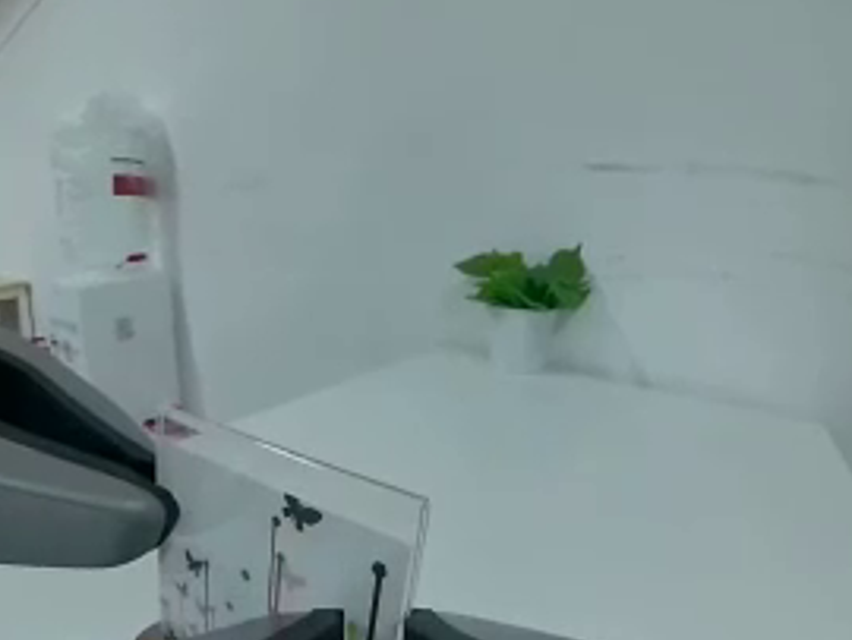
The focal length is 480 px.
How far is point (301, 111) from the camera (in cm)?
88.1
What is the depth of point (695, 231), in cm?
56.5
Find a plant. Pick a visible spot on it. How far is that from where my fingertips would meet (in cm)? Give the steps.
Where the fingertips would meet: at (365, 592), depth ~ 10.7 cm
Plant: at (503, 279), depth ~ 64.3 cm
Forward = object depth - fingertip depth = 64.3 - 10.7 = 53.6 cm
Right of the fingertips ~ 15.6 cm
Down from the fingertips ~ -17.5 cm
Straight-line distance = sqrt(forward**2 + right**2 + down**2) = sqrt(53.6**2 + 15.6**2 + (-17.5)**2) = 58.5 cm
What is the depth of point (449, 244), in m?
0.773
